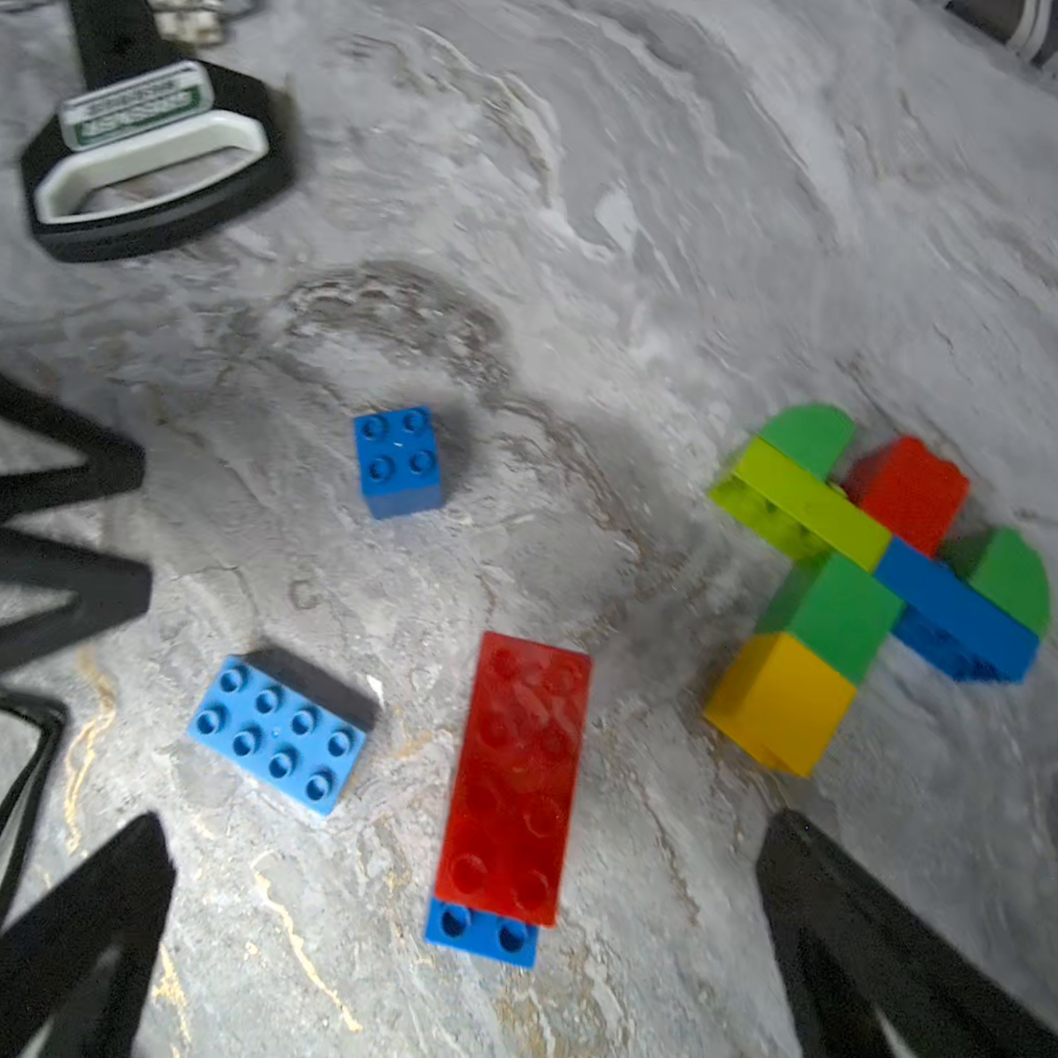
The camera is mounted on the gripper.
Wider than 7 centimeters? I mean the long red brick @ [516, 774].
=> No
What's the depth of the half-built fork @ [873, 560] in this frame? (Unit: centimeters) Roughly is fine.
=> 24
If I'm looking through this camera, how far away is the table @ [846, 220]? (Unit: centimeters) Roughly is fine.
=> 31
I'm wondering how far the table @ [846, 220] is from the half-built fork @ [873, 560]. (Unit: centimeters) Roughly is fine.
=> 18
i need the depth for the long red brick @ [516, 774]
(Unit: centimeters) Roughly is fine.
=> 16
